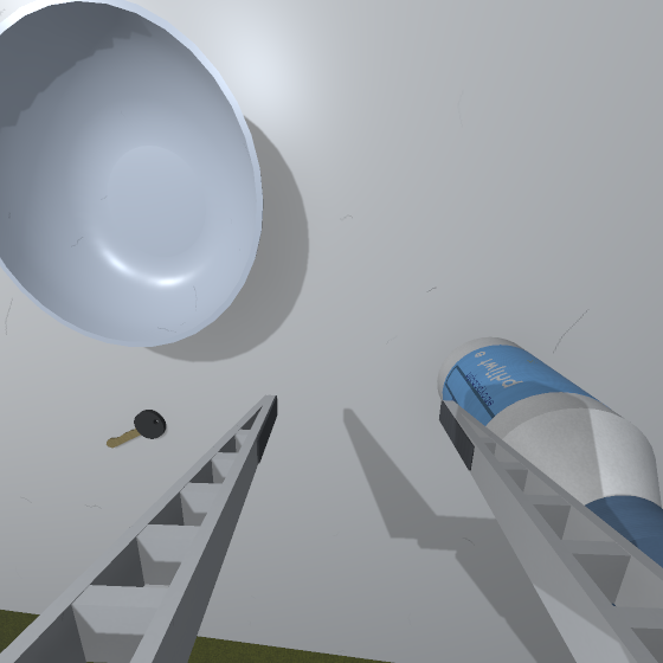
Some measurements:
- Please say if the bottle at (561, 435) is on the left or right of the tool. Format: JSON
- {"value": "right"}
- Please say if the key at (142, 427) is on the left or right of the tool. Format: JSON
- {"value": "left"}
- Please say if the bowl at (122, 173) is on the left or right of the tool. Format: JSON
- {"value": "left"}
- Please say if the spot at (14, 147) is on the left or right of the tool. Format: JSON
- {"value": "left"}
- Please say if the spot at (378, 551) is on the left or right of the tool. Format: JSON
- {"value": "right"}
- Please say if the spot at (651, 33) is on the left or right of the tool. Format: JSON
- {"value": "right"}
